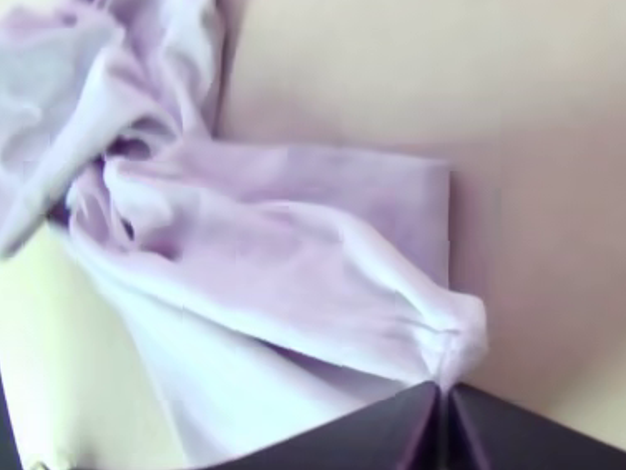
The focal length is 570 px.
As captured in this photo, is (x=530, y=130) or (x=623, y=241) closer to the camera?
(x=623, y=241)

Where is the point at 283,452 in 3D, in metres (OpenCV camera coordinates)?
(-0.004, 0.026, 0.065)

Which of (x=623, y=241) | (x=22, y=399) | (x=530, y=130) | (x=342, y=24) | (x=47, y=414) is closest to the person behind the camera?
(x=623, y=241)

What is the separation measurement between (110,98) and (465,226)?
0.194 metres

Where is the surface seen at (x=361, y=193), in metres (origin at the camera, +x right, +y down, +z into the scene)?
(0.017, -0.015, 0.206)

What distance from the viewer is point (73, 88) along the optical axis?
321 mm

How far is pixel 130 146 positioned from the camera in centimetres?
28.8

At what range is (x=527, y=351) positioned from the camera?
0.616ft

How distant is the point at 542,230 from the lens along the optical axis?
18.2 centimetres

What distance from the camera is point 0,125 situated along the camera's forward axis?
335 millimetres

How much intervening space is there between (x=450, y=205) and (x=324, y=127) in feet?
0.240

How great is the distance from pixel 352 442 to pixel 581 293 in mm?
134

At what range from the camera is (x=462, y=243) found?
202 mm

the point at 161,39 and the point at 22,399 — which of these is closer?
the point at 161,39

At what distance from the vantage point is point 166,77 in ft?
0.932

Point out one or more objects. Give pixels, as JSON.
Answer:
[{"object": "t-shirt", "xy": [317, 274]}]

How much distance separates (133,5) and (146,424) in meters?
0.281

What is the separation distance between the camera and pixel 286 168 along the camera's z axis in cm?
22.6
